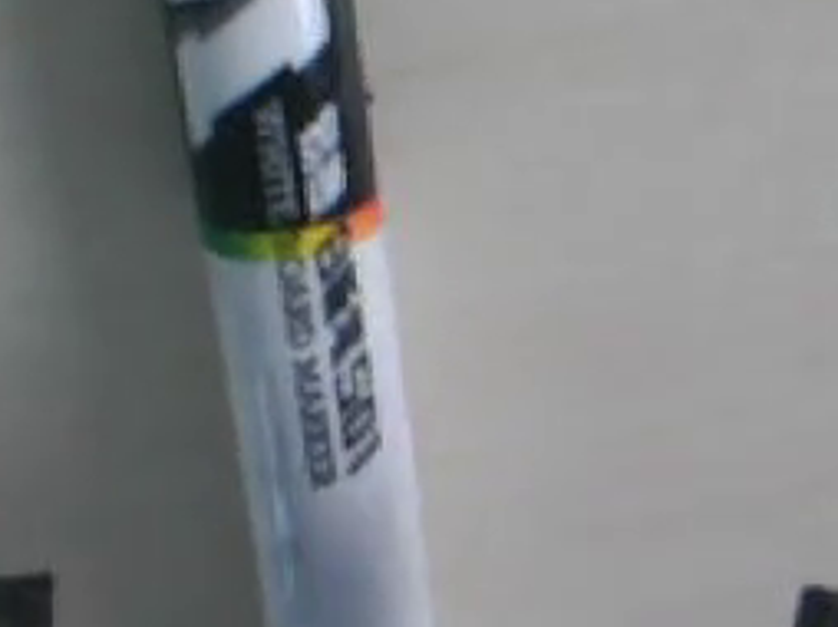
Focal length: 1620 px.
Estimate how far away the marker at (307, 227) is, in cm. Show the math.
True span ≈ 1.4 cm
Edges: (207, 241), (380, 218)
Span in the image = sqrt((380 - 207)^2 + (241 - 218)^2) = 175 px
Distance = focal length * true span / span in the image = 1620 * 1.4 / 175 = 13.0 cm
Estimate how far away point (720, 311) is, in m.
0.146
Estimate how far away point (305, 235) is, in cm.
12.5
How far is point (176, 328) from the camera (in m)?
0.143
